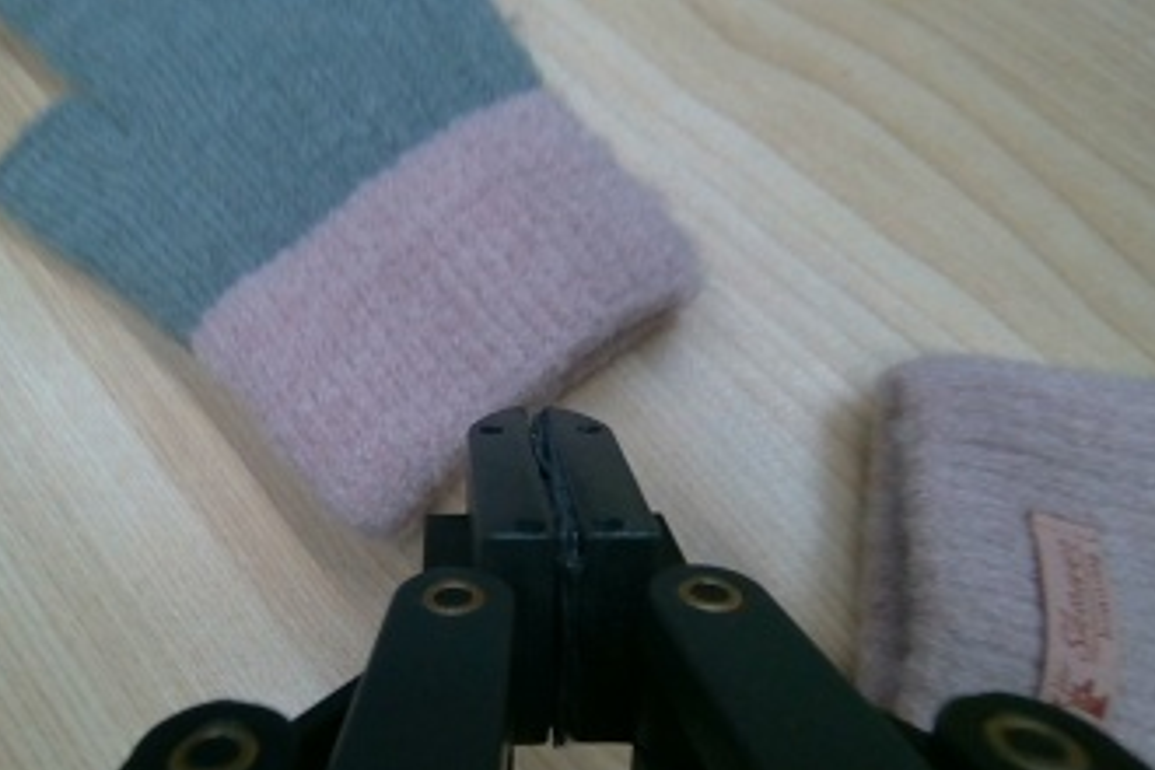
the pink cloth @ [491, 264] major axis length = 77mm
